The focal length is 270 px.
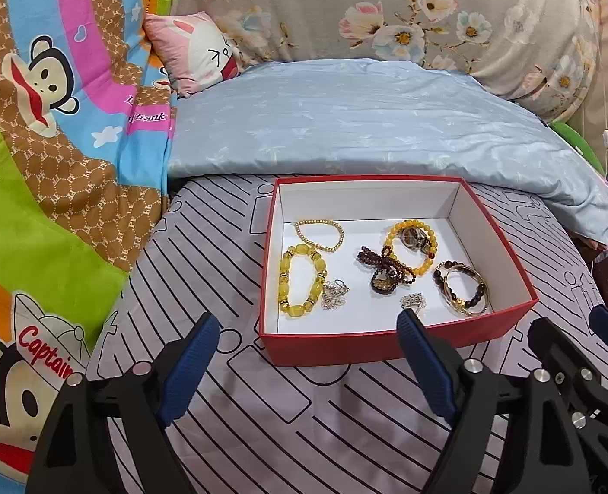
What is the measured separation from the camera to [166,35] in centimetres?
55.5

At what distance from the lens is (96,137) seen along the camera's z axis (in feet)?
1.095

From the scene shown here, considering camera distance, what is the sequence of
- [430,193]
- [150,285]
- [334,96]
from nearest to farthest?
[150,285] → [430,193] → [334,96]

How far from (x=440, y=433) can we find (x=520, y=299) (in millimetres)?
138

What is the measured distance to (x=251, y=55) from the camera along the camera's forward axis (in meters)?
0.884

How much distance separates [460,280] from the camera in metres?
0.254

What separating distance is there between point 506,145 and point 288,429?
648 mm

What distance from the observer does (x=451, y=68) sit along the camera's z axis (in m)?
0.830

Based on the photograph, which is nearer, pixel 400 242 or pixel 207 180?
pixel 400 242

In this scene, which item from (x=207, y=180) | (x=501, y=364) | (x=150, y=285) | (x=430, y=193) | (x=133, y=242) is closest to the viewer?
(x=501, y=364)

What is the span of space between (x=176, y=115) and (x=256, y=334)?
1.983 feet

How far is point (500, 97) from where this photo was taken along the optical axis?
80.3 cm

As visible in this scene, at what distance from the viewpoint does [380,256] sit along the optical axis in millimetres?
268

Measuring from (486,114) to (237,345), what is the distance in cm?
86.3

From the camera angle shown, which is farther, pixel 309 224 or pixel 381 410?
pixel 309 224

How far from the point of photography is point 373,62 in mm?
841

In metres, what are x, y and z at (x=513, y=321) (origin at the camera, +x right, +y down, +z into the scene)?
(0.186, 0.067, 0.175)

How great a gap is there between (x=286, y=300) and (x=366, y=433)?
0.459 ft

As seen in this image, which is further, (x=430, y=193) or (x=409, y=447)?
(x=430, y=193)

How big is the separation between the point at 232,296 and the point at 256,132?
0.314 metres

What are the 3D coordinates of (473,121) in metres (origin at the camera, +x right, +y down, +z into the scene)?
(0.430, -0.313, 0.516)

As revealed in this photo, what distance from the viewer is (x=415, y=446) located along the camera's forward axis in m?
0.152

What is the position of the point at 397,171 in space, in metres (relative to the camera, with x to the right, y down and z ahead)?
(0.141, -0.114, 0.372)
